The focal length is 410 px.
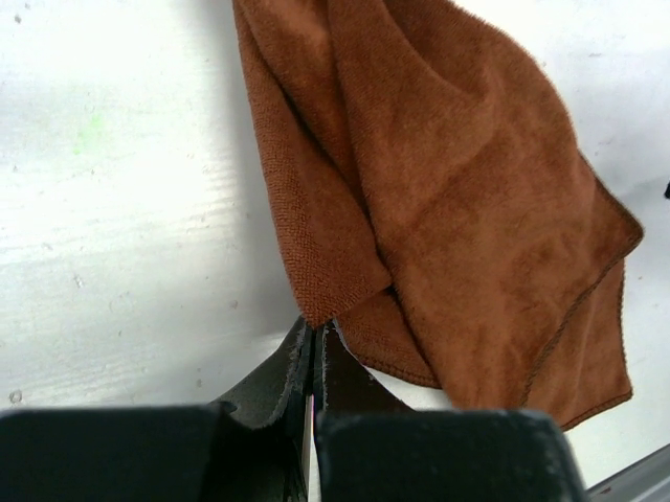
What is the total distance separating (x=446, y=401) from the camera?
0.219m

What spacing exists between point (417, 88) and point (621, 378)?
229 millimetres

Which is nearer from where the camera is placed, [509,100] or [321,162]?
[321,162]

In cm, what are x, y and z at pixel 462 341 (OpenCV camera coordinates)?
(6.1, 4.4, 20.7)

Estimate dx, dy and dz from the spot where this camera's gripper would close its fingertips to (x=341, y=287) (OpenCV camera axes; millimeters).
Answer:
(8, -12, 9)

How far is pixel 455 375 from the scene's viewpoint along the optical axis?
205 mm

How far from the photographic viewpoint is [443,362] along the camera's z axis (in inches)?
7.92

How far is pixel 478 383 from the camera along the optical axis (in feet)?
0.701

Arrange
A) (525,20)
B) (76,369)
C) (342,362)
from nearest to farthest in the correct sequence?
1. (342,362)
2. (76,369)
3. (525,20)

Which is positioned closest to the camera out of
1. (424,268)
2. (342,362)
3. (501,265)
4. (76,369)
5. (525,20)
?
(342,362)

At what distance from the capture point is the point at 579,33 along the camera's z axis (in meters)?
0.265

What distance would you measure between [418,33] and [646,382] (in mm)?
270

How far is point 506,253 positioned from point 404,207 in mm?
68

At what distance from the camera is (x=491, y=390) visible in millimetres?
218

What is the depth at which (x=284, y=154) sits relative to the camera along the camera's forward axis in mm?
158

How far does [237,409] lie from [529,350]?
0.660 feet

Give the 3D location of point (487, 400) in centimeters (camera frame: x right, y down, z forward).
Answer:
(7.7, 7.8, 21.6)

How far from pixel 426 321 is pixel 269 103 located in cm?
12.0

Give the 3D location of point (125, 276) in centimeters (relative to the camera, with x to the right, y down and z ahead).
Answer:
(-8.9, 0.9, 16.6)

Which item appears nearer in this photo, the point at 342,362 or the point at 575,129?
the point at 342,362

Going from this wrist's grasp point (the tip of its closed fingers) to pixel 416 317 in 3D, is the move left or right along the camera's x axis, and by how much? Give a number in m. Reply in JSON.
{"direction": "right", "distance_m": 0.043}

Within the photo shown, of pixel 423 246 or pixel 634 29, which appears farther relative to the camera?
pixel 634 29

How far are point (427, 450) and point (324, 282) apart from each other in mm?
121

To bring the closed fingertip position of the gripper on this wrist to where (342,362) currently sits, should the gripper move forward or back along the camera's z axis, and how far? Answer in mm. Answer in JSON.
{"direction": "back", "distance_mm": 50}

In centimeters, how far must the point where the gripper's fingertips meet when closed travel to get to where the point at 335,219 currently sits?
4.5

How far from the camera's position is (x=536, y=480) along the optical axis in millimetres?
30

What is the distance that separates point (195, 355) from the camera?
0.572 ft
